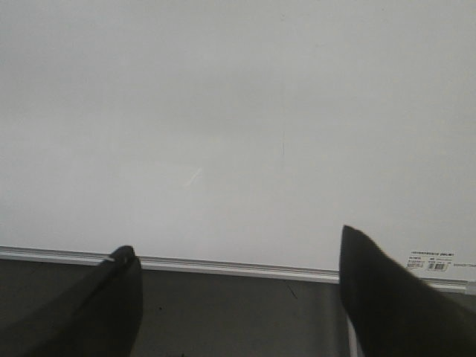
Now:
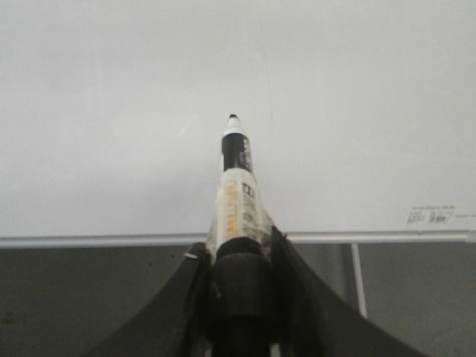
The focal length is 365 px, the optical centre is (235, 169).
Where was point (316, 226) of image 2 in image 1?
[317, 264]
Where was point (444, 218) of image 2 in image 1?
[443, 265]
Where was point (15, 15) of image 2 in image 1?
[65, 32]
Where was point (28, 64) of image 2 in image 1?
[68, 77]
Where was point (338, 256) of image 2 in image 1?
[333, 323]
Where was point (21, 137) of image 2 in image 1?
[46, 146]
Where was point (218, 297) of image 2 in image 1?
moved
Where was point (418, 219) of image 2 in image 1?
[417, 265]
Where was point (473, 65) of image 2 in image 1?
[467, 112]
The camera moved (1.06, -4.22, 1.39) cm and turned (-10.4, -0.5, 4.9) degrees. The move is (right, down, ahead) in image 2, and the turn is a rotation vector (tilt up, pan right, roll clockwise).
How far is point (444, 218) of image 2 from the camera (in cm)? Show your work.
Same point in image 1: (443, 265)
Lens distortion: small
Corrected for the turn = (443, 265) rotated by (10.4, 0.5, -4.9) degrees = (446, 179)
Parallax in y = 179 - 218 = -39 px
Pixels from centre = 179 - 169 = 10 px
Depth = (focal length × move down - pixels from centre × move ahead) / parallax = (365 × (-4.22) - 10 × 1.39) / (-39) = (-1540.3 - 13.9) / (-39) = -1554.2 / (-39) = 39.9 cm
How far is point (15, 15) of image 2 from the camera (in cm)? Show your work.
Same point in image 1: (65, 32)
Lens distortion: small
Corrected for the turn = (65, 32) rotated by (10.4, 0.5, -4.9) degrees = (39, -32)
Parallax in y = -32 - 15 = -47 px
Pixels from centre = -32 - 169 = -201 px
Depth = (focal length × move down - pixels from centre × move ahead) / parallax = (365 × (-4.22) - (-201) × 1.39) / (-47) = (-1540.3 - (-279.39)) / (-47) = -1260.91 / (-47) = 26.8 cm
